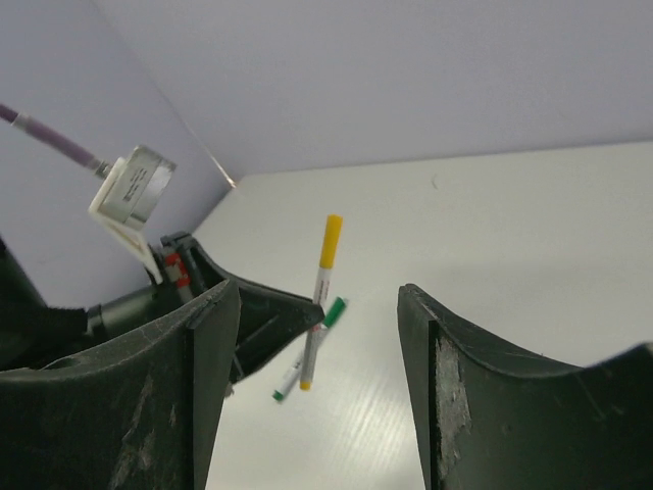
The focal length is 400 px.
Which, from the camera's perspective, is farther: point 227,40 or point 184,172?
point 184,172

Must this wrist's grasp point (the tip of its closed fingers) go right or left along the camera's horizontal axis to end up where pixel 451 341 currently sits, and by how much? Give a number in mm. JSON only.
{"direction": "right", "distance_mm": 29}

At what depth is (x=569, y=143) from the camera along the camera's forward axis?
1.727 feet

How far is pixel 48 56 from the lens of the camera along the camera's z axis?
2.154 ft

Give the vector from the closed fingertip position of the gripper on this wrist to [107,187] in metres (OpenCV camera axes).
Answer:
(-0.111, -0.044, 0.051)

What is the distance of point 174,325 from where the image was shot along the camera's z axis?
9.9cm

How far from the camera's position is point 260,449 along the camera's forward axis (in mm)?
407

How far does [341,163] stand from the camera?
0.748 m

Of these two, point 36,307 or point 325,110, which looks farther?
point 325,110

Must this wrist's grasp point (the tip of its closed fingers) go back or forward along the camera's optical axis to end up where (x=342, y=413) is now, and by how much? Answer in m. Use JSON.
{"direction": "forward", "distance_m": 0.249}

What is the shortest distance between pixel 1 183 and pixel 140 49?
338mm

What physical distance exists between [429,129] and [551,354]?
37.5 cm

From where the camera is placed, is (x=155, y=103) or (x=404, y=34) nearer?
(x=404, y=34)

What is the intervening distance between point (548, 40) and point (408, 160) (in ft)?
0.879

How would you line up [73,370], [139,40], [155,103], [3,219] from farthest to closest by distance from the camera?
[155,103]
[139,40]
[3,219]
[73,370]

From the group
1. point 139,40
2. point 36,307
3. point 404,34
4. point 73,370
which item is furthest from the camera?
point 139,40

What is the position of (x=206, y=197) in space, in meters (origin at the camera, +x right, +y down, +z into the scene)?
(-0.292, -0.102, 0.915)

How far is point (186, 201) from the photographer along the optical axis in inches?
34.38

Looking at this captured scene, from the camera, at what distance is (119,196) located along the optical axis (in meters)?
0.201

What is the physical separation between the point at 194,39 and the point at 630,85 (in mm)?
638

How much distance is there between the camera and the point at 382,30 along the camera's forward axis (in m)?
0.525

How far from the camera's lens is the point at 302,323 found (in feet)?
0.993

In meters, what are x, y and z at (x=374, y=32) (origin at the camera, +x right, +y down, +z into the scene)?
(0.054, -0.279, 0.530)

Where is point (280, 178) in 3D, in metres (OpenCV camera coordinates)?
(-0.112, -0.131, 0.826)

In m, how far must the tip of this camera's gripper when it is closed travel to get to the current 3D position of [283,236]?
0.528

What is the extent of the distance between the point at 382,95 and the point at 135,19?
1.526 ft

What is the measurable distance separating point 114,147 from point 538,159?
0.722 meters
